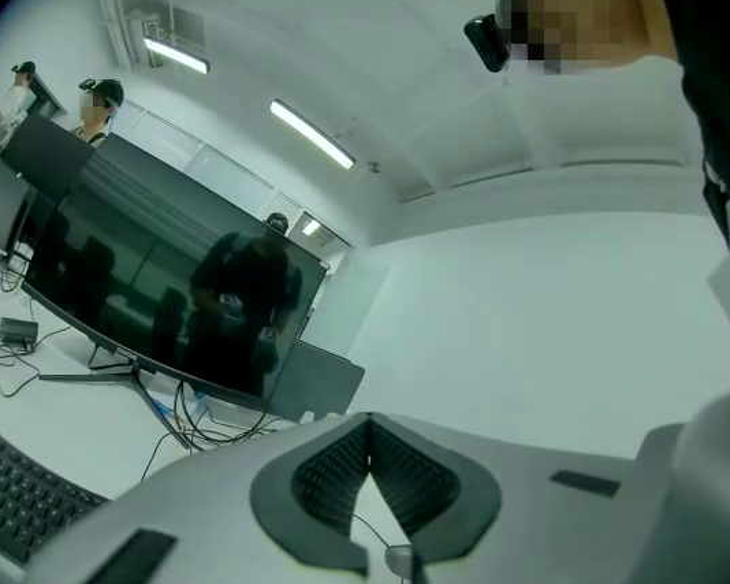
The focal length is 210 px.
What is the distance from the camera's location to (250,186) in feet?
8.000

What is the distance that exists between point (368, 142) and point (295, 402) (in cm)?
324.9

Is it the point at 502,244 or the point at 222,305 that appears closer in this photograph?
the point at 222,305

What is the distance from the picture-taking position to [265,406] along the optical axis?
50.3 centimetres

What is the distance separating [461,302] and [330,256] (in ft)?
7.603

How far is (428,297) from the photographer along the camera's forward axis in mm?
1786

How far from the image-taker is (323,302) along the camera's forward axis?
3166 millimetres

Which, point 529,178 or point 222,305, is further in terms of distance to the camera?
point 529,178

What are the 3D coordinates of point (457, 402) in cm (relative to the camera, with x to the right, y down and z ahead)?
(57.6, 68.2, 110.2)

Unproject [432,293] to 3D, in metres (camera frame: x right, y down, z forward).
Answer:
(0.597, 0.007, 1.769)

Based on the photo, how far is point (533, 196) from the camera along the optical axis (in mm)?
1633

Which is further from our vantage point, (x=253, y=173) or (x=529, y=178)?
(x=253, y=173)

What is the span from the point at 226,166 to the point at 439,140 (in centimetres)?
271.2

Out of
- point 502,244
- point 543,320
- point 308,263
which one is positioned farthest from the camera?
point 502,244

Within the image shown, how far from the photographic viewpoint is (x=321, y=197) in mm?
2916

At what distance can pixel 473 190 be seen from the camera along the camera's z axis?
2337mm

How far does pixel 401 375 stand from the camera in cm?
155.6

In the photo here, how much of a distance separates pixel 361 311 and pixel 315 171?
7.046 feet

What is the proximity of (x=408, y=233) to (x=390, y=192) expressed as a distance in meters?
0.950

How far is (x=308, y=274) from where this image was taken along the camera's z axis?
471 mm

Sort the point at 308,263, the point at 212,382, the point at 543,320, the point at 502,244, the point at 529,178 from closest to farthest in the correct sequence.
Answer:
the point at 212,382 < the point at 308,263 < the point at 543,320 < the point at 502,244 < the point at 529,178

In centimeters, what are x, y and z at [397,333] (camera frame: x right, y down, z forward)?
(29.6, 37.7, 185.4)

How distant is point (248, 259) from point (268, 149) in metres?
3.025
